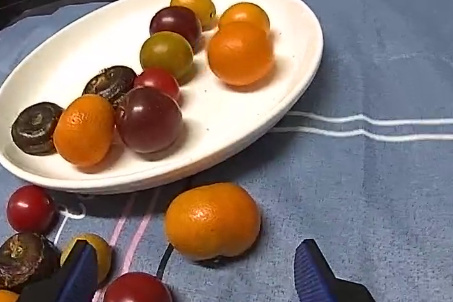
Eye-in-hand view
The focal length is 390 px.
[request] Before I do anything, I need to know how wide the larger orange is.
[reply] Measured across, the larger orange comes to 4.3 centimeters.
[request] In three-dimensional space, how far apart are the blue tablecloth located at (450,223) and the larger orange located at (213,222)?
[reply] The straight-line distance between the blue tablecloth and the larger orange is 11.4 centimeters.
